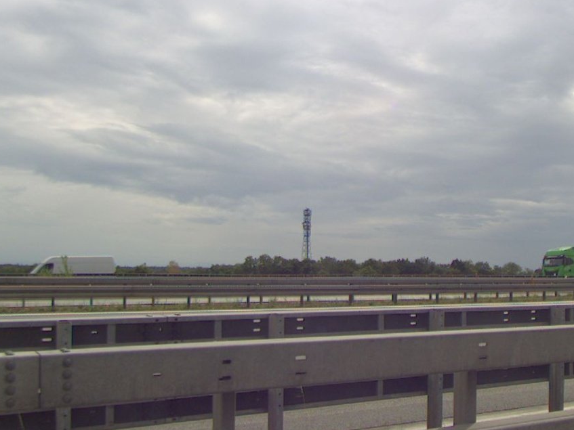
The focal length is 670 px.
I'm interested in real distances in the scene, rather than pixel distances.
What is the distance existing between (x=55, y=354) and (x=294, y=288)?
18.9 metres

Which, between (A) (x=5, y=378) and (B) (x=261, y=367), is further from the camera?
(B) (x=261, y=367)

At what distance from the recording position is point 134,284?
20.3m

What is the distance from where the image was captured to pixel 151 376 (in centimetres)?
835

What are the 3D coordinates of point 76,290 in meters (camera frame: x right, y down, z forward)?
(-6.00, 2.13, 19.71)

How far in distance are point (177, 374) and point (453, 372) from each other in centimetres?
608

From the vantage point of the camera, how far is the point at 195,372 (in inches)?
346

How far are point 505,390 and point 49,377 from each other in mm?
5518

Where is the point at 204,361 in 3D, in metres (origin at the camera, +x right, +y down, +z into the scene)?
(-1.17, 2.03, 9.56)

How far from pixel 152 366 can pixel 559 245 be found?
60.8 m

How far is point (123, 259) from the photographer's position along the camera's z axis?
154 feet

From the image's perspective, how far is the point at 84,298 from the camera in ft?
71.7

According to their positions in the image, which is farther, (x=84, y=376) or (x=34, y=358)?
(x=84, y=376)

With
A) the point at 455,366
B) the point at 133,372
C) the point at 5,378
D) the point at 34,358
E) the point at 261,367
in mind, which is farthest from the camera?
the point at 261,367

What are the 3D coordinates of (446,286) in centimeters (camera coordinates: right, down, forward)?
(628, 269, 2573)

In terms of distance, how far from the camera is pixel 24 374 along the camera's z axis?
28.1ft

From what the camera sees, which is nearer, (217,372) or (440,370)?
(440,370)

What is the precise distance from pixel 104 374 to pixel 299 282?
47.5 ft

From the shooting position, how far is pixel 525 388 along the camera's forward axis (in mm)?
7725

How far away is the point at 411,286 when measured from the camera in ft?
81.5

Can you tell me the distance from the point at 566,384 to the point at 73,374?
238 inches

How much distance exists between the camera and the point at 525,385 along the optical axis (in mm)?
7804

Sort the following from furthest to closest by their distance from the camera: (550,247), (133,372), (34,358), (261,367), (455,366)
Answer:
(550,247), (261,367), (133,372), (34,358), (455,366)
